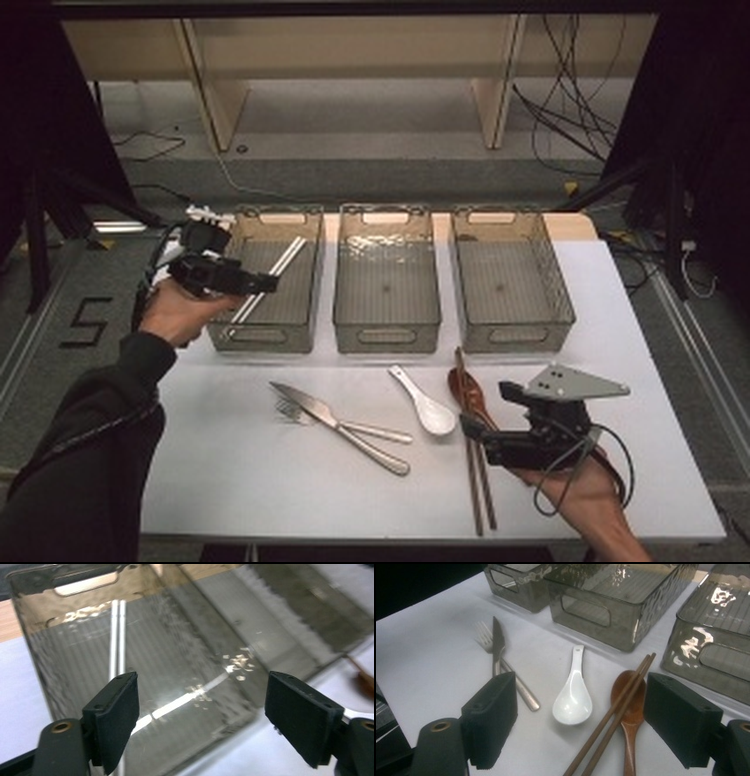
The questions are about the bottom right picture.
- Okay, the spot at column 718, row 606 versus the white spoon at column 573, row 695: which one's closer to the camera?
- It's the white spoon at column 573, row 695.
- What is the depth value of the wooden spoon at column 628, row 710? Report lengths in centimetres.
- Roughly 20.1 centimetres from the viewpoint.
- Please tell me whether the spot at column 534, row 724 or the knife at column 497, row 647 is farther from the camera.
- The knife at column 497, row 647 lies farther out.
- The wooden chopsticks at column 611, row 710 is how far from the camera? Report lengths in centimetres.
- Looks like 19.6 centimetres.
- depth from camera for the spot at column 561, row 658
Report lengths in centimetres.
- About 27.7 centimetres.
